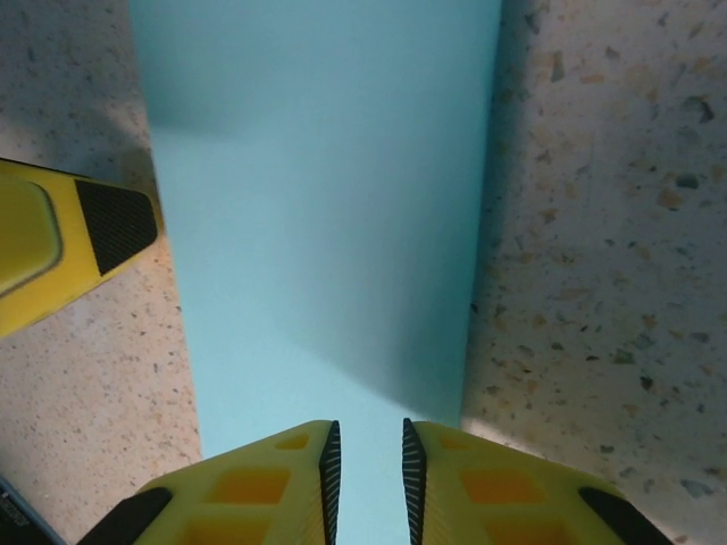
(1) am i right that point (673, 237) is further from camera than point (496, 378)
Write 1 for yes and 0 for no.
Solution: 0
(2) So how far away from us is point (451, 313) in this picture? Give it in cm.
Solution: about 9.4 cm
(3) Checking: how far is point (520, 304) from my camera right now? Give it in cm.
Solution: about 8.8 cm
